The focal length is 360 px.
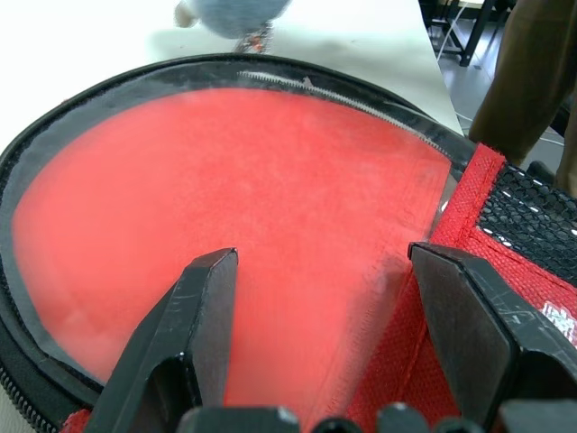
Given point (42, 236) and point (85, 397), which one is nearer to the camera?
point (85, 397)

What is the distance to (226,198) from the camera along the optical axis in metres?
0.13

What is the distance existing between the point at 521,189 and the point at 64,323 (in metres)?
0.16

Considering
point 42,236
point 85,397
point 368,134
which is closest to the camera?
point 85,397

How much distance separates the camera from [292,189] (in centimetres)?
13.5

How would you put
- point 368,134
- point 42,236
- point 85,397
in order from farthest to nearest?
point 368,134 > point 42,236 > point 85,397

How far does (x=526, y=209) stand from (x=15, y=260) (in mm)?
171

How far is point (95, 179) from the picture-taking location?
13.1cm

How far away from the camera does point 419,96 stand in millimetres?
221

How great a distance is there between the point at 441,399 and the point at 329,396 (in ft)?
0.09

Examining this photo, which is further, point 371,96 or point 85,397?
point 371,96

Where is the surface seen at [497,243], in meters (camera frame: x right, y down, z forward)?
(0.072, 0.009, 0.122)

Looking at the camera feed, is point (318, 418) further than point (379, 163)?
No

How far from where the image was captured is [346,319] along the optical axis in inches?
4.05

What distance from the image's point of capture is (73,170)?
5.24 inches

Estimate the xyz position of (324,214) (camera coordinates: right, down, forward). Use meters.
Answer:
(0.013, -0.001, 0.128)

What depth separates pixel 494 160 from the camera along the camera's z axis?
14.5 cm

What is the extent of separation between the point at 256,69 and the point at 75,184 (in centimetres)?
10.5

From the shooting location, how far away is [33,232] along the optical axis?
0.368 feet

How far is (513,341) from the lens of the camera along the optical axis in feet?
0.20

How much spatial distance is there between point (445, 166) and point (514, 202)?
0.03 m

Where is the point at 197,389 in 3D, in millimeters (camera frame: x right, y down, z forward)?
(-16, 31, 63)
